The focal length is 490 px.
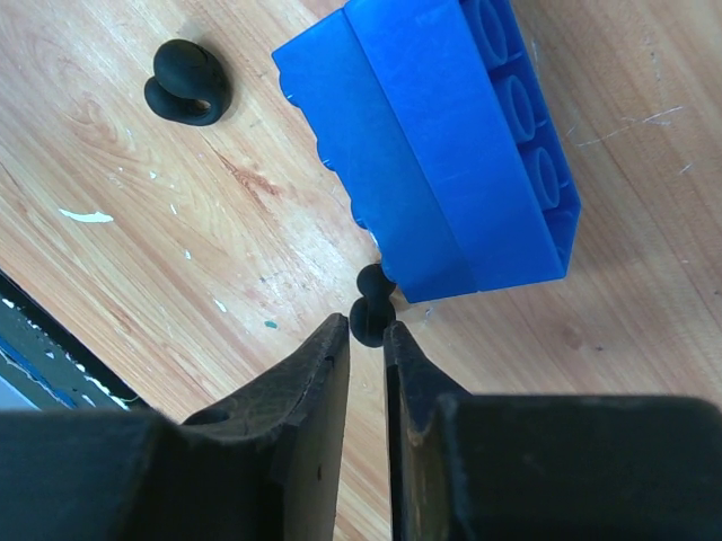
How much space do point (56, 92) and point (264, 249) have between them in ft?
0.308

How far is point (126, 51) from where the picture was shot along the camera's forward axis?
0.153 m

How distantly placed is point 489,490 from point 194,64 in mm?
135

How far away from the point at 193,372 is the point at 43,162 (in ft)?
0.392

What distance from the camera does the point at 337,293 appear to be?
0.175 metres

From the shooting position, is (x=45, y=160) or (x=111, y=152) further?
(x=45, y=160)

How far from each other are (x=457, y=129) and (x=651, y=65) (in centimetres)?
4.5

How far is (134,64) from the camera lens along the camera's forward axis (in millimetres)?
155

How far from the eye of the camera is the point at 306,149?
5.69 inches

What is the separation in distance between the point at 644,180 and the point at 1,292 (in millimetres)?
358

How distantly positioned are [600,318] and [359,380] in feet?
0.329

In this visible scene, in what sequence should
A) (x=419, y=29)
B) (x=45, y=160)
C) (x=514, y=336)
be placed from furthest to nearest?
(x=45, y=160)
(x=514, y=336)
(x=419, y=29)

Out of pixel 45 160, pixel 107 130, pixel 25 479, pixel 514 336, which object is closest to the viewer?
pixel 25 479

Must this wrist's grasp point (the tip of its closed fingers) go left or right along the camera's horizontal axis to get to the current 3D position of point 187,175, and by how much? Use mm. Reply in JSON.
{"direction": "left", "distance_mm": 62}

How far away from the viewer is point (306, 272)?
17.5 centimetres

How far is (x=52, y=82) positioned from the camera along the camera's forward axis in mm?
176

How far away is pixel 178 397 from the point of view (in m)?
0.283

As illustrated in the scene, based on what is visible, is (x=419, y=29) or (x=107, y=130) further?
(x=107, y=130)

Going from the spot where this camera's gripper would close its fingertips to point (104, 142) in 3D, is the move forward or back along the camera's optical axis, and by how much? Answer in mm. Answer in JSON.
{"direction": "forward", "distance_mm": 33}

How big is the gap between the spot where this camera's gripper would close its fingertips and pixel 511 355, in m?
0.050

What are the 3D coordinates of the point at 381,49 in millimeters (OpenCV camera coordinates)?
(4, -39, 85)

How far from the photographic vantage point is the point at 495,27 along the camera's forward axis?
9.2cm

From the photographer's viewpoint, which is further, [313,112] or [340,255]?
[340,255]

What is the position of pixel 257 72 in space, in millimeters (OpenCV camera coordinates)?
(-29, -56, 137)

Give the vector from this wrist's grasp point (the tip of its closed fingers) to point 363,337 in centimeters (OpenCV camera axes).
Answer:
(0.0, 0.5, 1.3)

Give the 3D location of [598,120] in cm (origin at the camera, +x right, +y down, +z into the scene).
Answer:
(5.3, -3.4, 10.5)

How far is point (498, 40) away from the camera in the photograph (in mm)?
92
